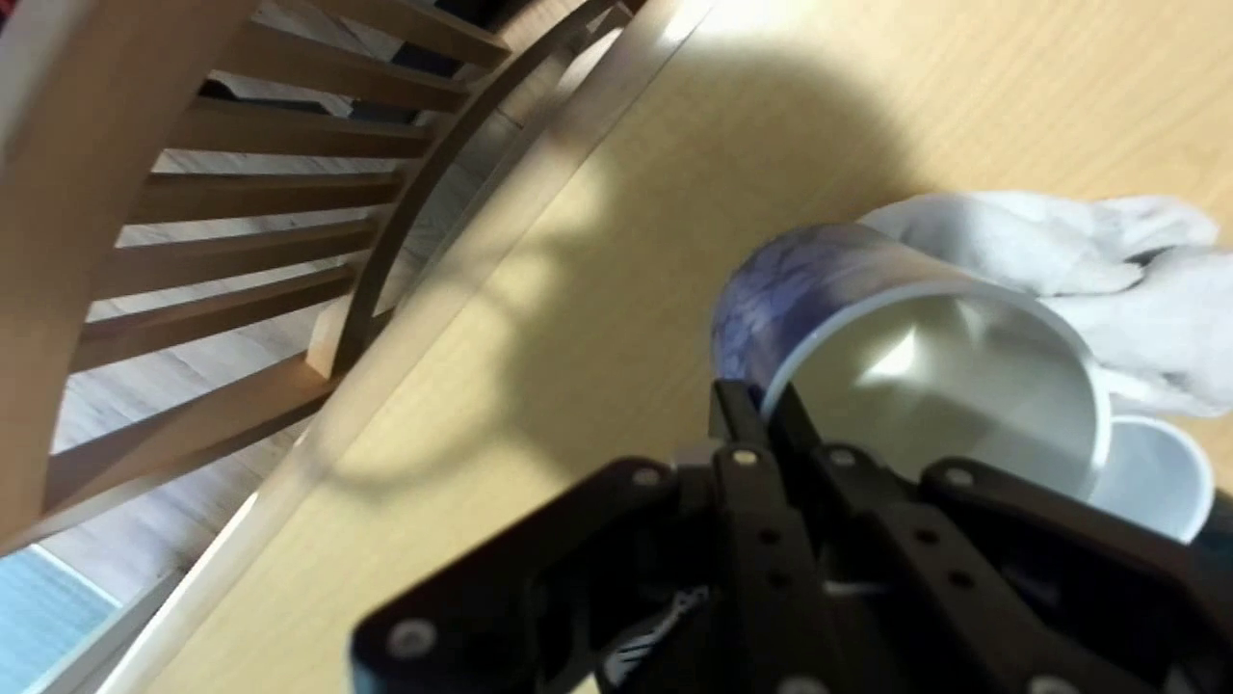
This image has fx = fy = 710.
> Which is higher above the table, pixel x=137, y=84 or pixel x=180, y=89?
pixel x=137, y=84
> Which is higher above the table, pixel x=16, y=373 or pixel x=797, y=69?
pixel x=16, y=373
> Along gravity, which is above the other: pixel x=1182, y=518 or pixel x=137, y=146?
pixel x=1182, y=518
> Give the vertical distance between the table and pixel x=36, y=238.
about 3.2 inches
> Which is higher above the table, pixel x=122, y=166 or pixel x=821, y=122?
pixel x=122, y=166
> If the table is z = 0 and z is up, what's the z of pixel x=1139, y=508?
about 2.6 inches
